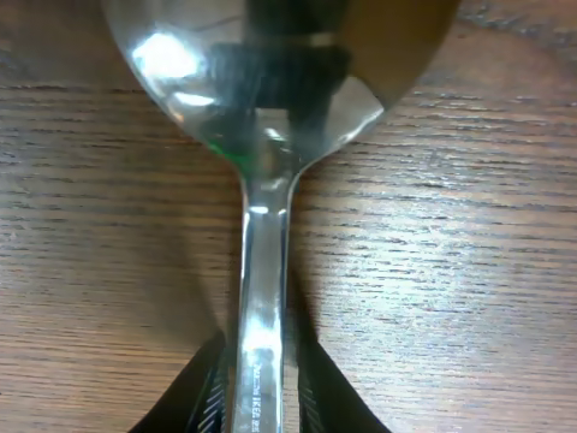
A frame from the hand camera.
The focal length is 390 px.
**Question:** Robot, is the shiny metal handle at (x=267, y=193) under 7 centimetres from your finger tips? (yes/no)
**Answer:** yes

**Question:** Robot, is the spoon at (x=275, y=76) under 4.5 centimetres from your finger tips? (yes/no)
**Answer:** no

